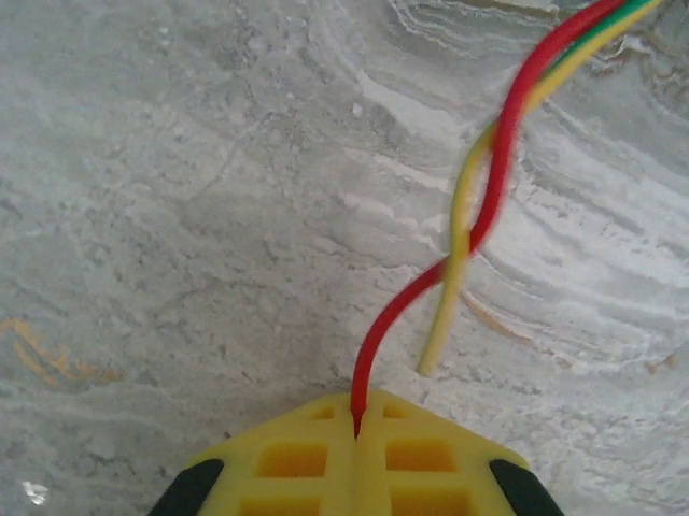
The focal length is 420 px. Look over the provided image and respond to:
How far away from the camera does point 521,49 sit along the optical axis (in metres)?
0.104

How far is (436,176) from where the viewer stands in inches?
3.89

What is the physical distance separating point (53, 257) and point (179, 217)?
2.3 cm

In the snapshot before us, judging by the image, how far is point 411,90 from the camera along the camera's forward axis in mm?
96

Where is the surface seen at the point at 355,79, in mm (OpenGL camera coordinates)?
(1, 39, -92)

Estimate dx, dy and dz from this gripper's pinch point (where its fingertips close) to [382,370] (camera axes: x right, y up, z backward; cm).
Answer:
(0.6, 1.0, -0.3)

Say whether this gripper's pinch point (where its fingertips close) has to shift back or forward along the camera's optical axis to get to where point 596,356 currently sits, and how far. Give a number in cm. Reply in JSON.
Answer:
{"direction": "forward", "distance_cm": 2.2}

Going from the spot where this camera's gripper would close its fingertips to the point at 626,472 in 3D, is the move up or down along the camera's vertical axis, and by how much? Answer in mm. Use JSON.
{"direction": "down", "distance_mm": 26}

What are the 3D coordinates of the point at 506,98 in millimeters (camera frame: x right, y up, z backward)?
(38, 39, -103)

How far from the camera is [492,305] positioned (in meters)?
0.104

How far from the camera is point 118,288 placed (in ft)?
0.263

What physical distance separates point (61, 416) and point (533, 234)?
0.111 meters

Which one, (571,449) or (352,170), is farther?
(571,449)

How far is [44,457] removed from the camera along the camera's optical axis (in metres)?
0.077

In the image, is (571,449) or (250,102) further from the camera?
(571,449)

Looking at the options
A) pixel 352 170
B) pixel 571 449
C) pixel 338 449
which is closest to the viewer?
pixel 338 449

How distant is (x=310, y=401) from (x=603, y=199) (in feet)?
0.305

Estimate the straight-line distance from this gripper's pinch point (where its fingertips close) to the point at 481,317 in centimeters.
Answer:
3.9

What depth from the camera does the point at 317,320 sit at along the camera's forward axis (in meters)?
0.092

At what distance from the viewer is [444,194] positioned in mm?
99

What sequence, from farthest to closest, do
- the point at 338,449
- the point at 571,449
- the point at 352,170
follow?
the point at 571,449 → the point at 352,170 → the point at 338,449

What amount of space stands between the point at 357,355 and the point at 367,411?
0.016 meters

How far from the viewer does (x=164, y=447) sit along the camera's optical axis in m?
0.083

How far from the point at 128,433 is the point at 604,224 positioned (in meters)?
0.125

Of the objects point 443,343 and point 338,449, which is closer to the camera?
point 338,449

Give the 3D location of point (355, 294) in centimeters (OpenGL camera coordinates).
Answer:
(0.1, -0.8, -9.4)
